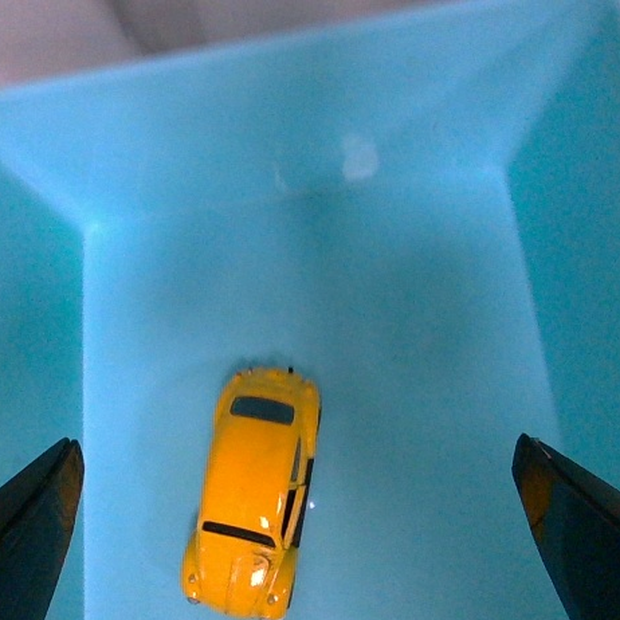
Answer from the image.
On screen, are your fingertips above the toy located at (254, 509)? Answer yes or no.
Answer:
Yes.
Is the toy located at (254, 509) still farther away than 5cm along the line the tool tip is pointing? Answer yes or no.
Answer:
yes
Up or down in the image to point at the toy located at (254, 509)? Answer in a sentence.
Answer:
Going by the hand-eye camera, the hand must shift toward the toy located at (254, 509) down.
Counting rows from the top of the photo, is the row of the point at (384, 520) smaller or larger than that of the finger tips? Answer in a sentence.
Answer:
The row number is larger for the point at (384, 520).
